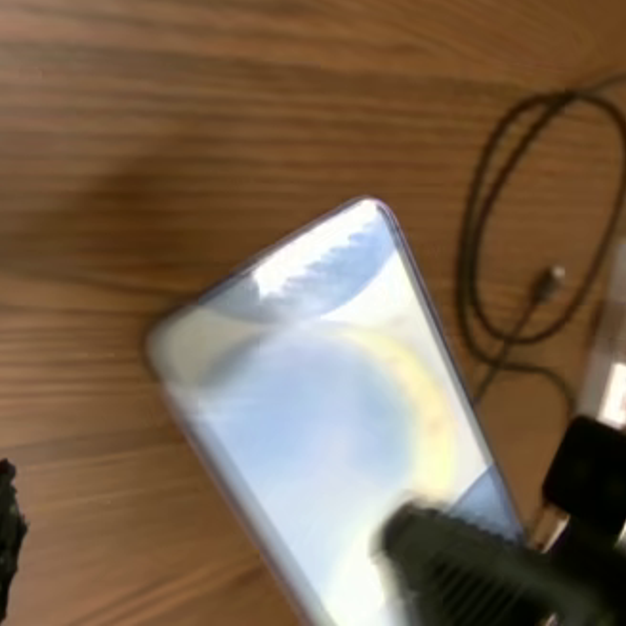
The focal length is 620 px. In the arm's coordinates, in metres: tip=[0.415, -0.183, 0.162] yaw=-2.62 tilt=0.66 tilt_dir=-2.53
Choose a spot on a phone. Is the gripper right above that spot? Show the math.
Phone: at (306, 367)
Spot straight below the gripper: (24, 227)
Error right in the picture ≈ 0.043 m
Error up in the picture ≈ -0.020 m
Picture right, in the arm's axes = (cos(yaw), sin(yaw)) = (cos(-2.62), sin(-2.62)) = (-0.867, -0.498)
Picture up, in the arm's axes = (-sin(yaw), cos(yaw)) = (0.498, -0.867)
Move = error right * picture right + error up * picture up = 0.043 * (-0.867, -0.498) + (-0.020) * (0.498, -0.867) = (-0.047, -0.004) m
Goal = tip + move = (0.415, -0.183) + (-0.047, -0.004) = (0.368, -0.187) m
Length of the move = sqrt((-0.047)^2 + (-0.004)^2) = 0.047 m
Lined up (within 0.02 m)? 0.047 >= 0.02, so no
